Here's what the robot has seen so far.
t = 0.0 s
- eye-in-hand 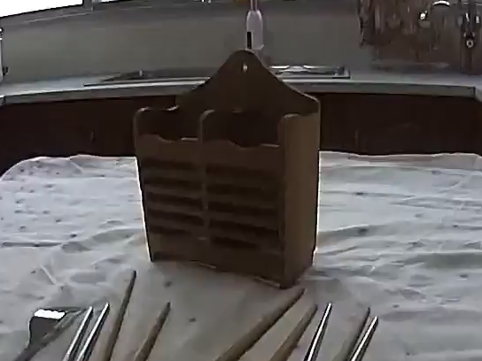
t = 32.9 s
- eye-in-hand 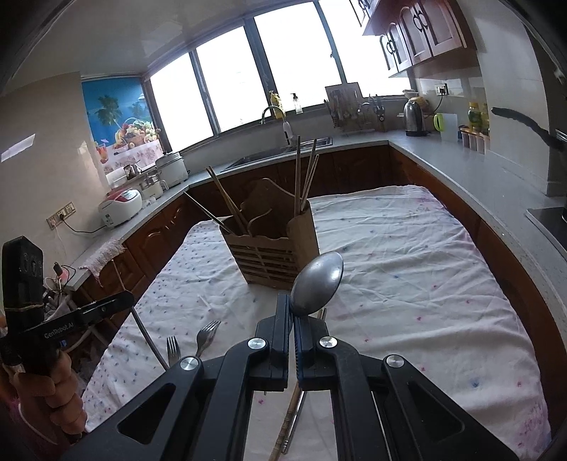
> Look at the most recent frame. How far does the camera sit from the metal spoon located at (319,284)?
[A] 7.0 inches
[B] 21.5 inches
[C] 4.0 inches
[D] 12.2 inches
C
